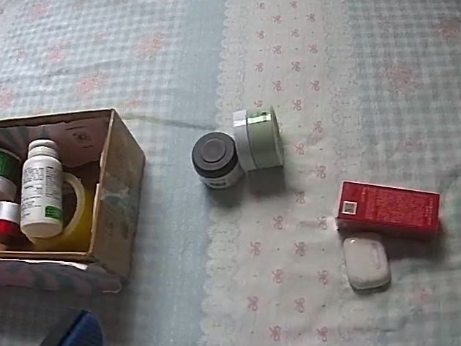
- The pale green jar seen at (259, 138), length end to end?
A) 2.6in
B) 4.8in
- A
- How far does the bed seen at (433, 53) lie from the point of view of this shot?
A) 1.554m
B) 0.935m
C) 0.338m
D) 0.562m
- D
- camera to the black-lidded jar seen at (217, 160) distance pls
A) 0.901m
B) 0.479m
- B
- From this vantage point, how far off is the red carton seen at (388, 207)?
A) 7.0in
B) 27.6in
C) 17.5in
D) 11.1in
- C
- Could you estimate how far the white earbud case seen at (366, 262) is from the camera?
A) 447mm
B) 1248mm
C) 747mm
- A
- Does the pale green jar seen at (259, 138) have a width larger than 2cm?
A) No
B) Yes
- B
